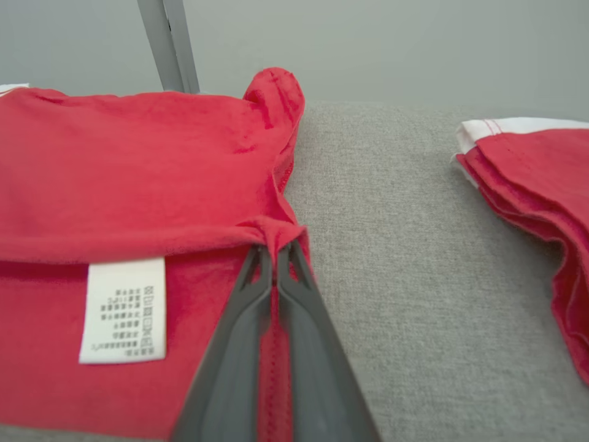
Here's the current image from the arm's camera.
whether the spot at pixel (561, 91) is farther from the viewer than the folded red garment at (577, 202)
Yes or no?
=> Yes.
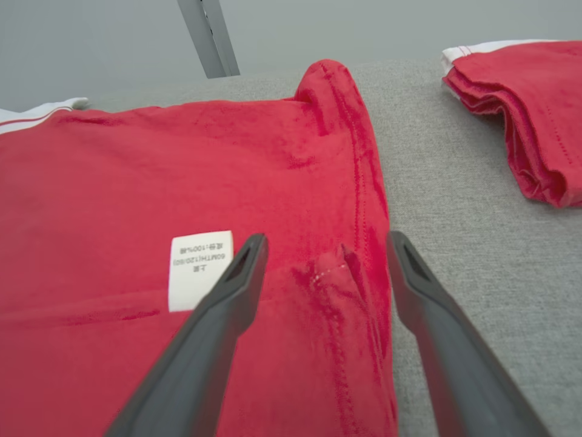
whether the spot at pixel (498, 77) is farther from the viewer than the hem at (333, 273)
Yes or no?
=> Yes.
